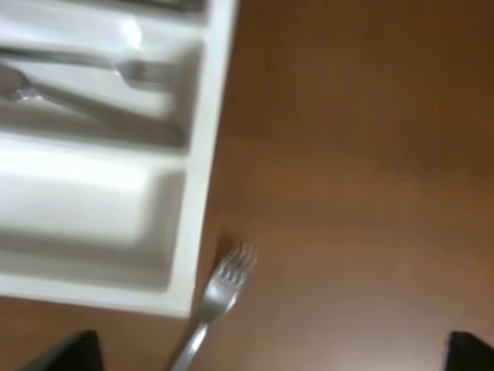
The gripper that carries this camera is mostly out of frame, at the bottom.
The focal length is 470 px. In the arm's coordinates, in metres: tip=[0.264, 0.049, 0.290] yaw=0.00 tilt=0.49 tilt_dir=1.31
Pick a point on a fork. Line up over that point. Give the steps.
Fork: pixel (234, 268)
Where the gripper would land: (219, 239)
Offset right in the image ≈ 0.013 m
Offset up in the image ≈ -0.024 m
Image right, in the arm's axes = (cos(yaw), sin(yaw)) = (cos(0.00), sin(0.00)) = (1.000, 0.000)
Image up, in the arm's axes = (-sin(yaw), cos(yaw)) = (0.000, 1.000)
Move = offset right * image right + offset up * image up = 0.013 * (1.000, 0.000) + (-0.024) * (0.000, 1.000) = (0.013, -0.024) m
Target = tip + move = (0.264, 0.049) + (0.013, -0.024) = (0.277, 0.025) m
Length of the move = sqrt(0.013^2 + (-0.024)^2) = 0.027 m
Lined up to begin with (within 0.02 m)? 0.027 >= 0.02, so no
